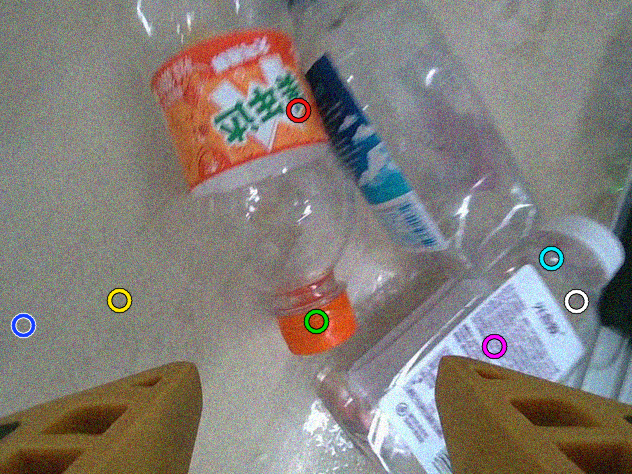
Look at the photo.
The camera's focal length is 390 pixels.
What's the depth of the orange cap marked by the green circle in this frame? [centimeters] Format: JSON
{"estimate_cm": 14.3}
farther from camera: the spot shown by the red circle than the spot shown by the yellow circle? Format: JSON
{"estimate": false}
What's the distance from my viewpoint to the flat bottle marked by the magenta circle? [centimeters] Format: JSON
{"estimate_cm": 16.5}
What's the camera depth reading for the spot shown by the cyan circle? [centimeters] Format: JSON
{"estimate_cm": 17.8}
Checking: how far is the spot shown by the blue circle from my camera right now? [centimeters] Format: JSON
{"estimate_cm": 15.5}
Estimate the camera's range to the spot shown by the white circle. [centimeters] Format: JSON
{"estimate_cm": 17.8}
